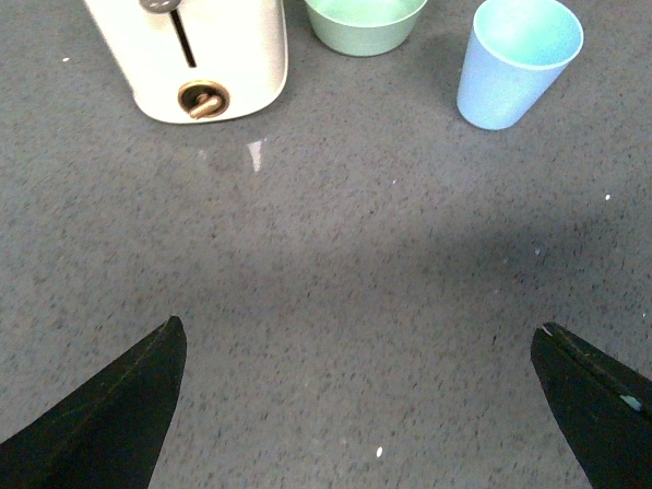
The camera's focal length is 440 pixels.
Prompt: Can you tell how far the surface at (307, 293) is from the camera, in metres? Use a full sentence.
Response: The surface at (307, 293) appears at a camera distance of 0.310 metres.

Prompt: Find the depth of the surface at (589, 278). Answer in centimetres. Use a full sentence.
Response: Measured from the camera, the surface at (589, 278) is 31.4 centimetres away.

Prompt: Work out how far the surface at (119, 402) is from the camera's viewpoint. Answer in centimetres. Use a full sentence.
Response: From where the picture was taken, the surface at (119, 402) is about 7.2 centimetres away.

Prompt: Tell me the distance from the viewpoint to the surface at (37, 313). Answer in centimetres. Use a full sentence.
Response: The surface at (37, 313) has a depth from the camera of 30.2 centimetres.

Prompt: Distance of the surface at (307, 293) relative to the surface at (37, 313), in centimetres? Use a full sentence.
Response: Going straight from the surface at (37, 313) to the surface at (307, 293) covers 19.2 centimetres.

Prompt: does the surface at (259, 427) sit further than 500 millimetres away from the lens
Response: no

